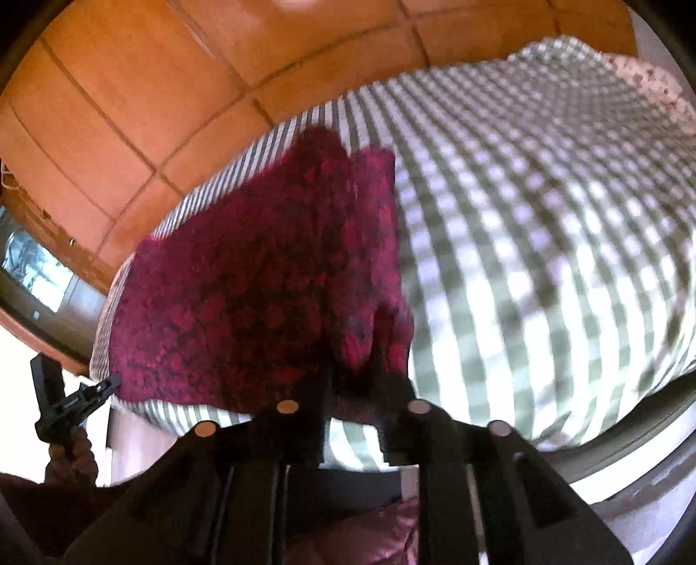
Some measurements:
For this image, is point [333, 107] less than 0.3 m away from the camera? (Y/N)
N
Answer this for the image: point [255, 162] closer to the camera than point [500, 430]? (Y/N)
N
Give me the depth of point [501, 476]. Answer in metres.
approximately 0.045 m
